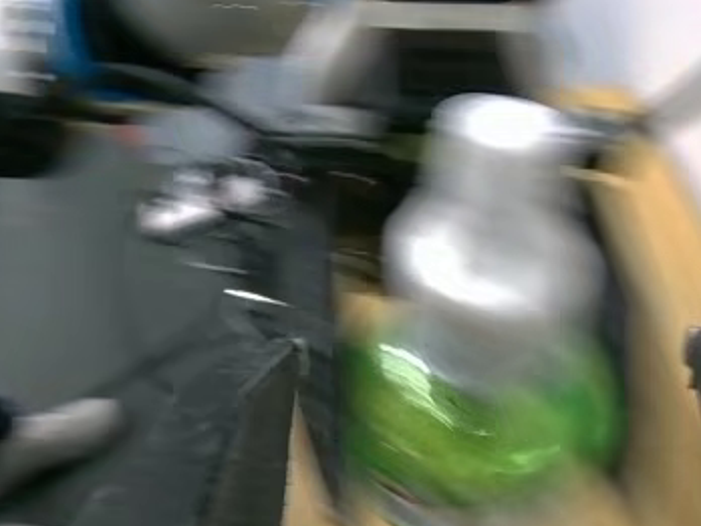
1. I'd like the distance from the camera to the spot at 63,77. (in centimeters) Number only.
30.2
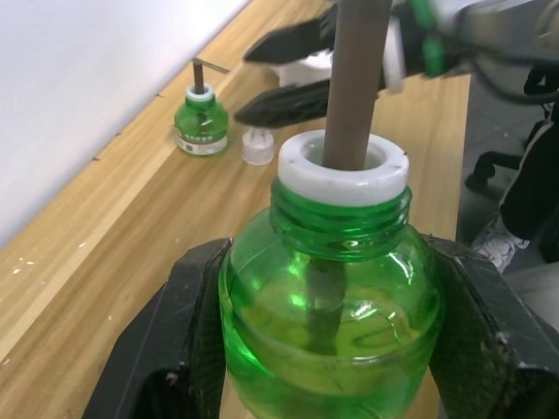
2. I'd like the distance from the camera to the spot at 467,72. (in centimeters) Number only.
27.1
